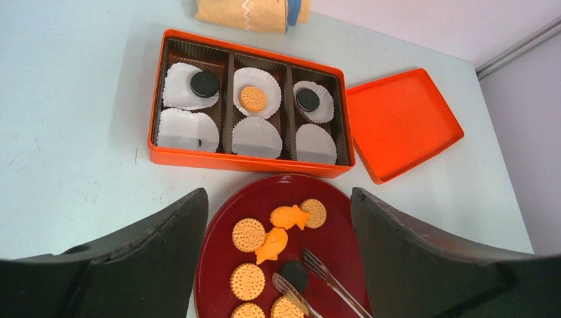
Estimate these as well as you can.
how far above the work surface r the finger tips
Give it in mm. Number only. 292
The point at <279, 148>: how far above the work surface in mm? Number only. 22
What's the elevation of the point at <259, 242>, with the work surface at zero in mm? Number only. 20
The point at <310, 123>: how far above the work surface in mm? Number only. 21
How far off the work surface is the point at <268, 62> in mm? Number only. 40
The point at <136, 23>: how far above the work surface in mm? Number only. 0
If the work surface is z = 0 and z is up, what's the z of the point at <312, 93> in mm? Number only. 19
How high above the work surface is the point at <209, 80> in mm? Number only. 15
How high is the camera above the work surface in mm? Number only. 428
